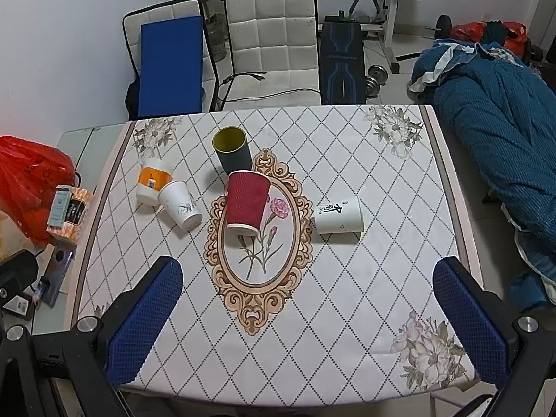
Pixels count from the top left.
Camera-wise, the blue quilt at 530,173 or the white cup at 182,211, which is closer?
the white cup

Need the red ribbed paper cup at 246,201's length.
5 in

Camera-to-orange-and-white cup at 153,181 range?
23 in

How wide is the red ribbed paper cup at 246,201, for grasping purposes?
3 in

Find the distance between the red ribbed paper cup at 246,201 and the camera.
22 in

